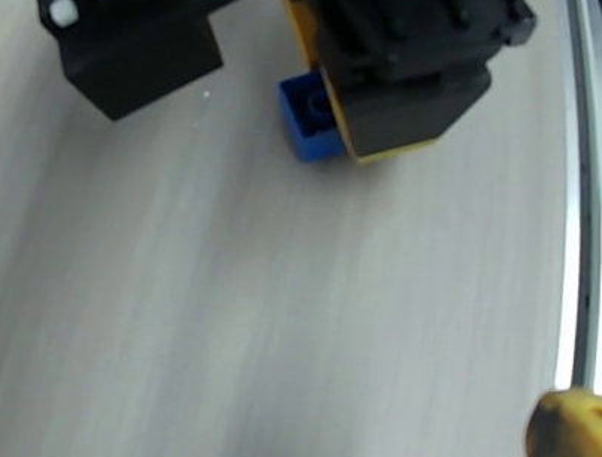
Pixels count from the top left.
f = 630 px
Q: Can you tell how far the spot at (x=398, y=424) is from the camera? In cm, please.
A: Roughly 23.0 centimetres from the viewpoint.
Q: distance camera the spot at (x=257, y=81)
In cm, please.
A: Close to 28.8 centimetres.
Q: Which sits further from the lens, the spot at (x=99, y=329) or the spot at (x=368, y=118)?
A: The spot at (x=99, y=329) is the farther one.
